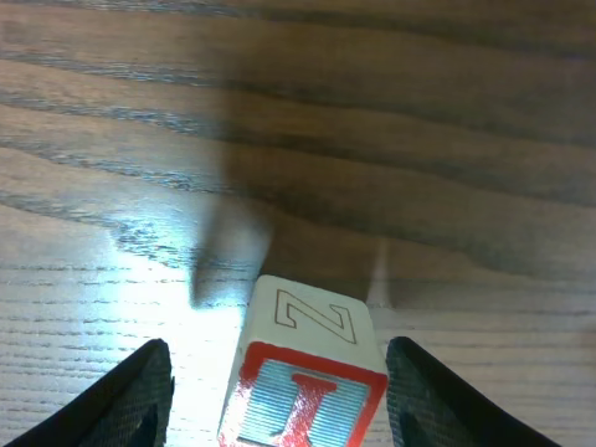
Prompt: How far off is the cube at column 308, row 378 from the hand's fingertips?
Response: 19 mm

